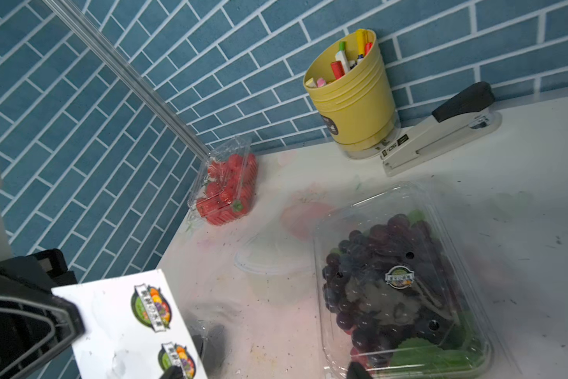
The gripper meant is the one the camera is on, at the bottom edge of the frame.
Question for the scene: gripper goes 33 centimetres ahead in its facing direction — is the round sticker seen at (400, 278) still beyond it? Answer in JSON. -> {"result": false}
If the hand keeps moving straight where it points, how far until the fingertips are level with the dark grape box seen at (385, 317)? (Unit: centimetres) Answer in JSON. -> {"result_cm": 12.5}
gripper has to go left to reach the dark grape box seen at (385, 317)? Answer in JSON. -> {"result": false}
